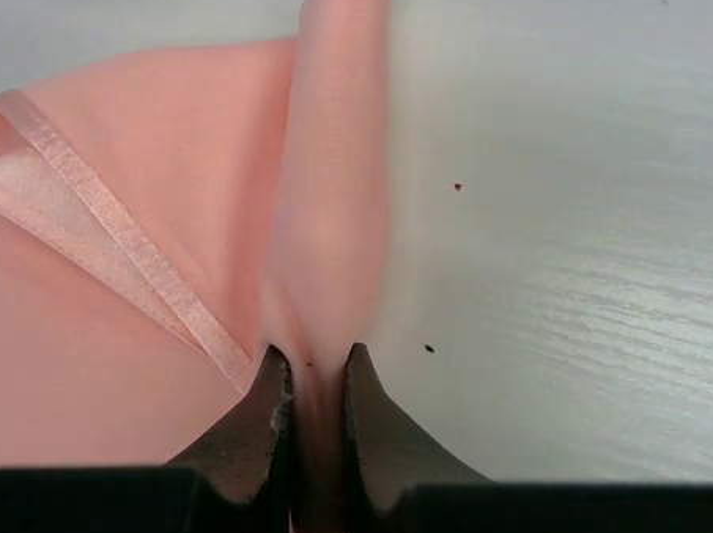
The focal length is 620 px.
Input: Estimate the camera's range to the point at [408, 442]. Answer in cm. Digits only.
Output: 9.1
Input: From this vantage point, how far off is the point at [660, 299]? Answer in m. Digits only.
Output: 0.150
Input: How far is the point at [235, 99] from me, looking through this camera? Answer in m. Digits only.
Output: 0.191
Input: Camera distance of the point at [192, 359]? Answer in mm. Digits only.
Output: 176
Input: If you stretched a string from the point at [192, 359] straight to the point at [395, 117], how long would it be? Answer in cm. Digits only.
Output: 9.1
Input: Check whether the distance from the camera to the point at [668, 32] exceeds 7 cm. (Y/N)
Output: Y
